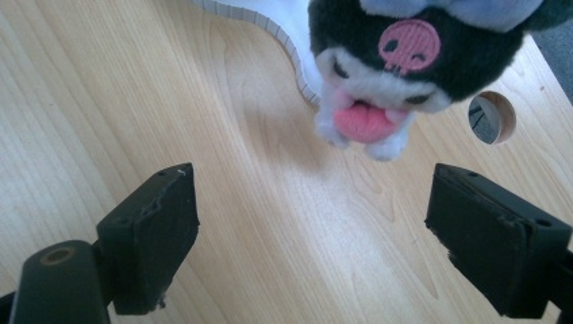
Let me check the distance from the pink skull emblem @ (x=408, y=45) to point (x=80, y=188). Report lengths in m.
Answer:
0.218 m
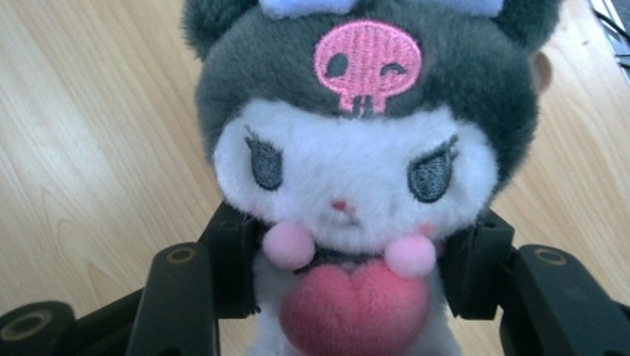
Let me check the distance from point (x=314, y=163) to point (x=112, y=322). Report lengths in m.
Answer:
0.050 m
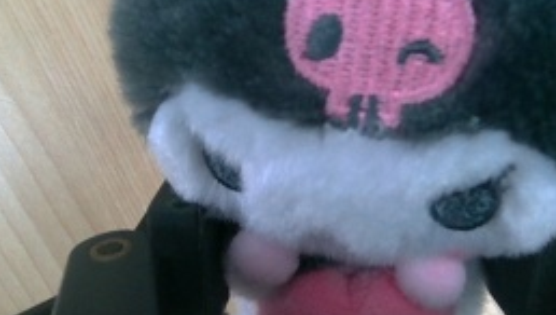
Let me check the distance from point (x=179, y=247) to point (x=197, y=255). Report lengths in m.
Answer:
0.003 m
